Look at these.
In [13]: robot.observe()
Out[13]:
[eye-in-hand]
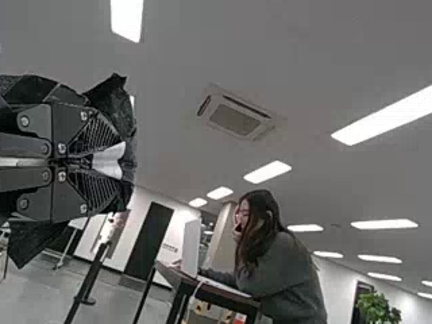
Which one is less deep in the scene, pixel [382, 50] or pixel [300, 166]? pixel [382, 50]
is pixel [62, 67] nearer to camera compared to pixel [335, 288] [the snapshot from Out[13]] yes
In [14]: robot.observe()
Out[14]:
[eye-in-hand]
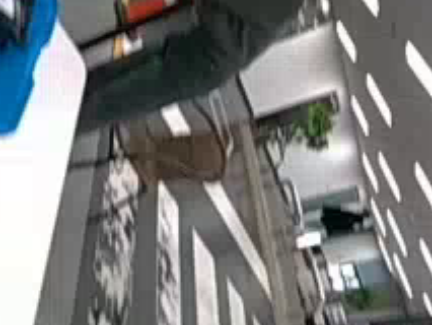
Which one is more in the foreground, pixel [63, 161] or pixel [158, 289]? pixel [63, 161]
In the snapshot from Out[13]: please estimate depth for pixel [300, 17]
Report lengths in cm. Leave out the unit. 210
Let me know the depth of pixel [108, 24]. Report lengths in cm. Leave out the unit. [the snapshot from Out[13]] 278
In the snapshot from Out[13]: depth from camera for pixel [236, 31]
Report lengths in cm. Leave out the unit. 240
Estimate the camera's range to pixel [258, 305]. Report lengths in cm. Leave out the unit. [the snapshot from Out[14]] 575
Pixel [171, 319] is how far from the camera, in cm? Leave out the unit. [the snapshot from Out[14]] 292
